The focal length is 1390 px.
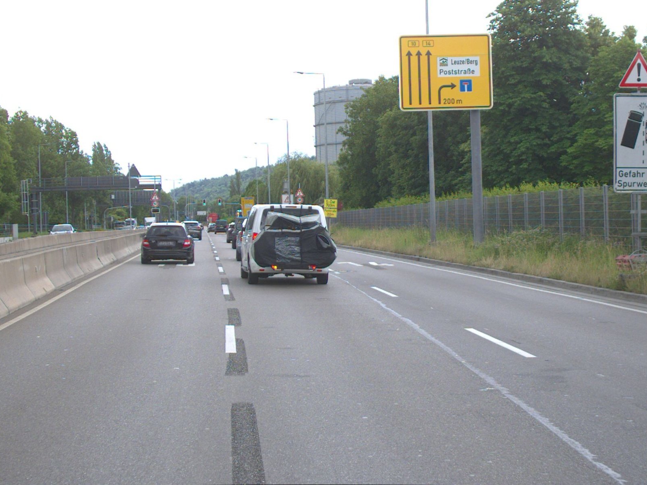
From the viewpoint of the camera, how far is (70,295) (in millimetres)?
26607

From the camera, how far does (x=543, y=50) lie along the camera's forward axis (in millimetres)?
74328

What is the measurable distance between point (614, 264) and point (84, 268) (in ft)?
40.6

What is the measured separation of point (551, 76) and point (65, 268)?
156 feet

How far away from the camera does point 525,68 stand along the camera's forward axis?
73291mm

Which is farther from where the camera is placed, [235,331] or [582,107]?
[582,107]

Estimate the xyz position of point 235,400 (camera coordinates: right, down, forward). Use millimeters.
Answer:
(-740, 1318, 11655)

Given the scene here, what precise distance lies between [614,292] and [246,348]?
12.3m

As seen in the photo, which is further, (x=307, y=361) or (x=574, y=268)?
(x=574, y=268)

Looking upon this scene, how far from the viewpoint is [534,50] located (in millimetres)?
73846

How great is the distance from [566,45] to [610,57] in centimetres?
553

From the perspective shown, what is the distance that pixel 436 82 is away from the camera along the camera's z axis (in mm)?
46074

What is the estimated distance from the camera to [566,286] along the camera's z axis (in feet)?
98.9

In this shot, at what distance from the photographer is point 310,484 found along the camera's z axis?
8039 mm

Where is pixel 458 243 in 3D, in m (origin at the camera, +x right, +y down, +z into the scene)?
(4.92, 0.04, 50.66)

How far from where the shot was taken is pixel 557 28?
73.7 m

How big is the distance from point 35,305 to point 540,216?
24.1 metres

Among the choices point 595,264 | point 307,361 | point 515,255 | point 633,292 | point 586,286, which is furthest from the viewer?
point 515,255

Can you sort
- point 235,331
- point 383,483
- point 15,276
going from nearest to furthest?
point 383,483 < point 235,331 < point 15,276

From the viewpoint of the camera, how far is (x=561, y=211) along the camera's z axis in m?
40.7

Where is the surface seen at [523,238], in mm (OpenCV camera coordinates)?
(6061, -115, 42072)

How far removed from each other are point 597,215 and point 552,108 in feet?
121

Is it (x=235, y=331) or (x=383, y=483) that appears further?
(x=235, y=331)
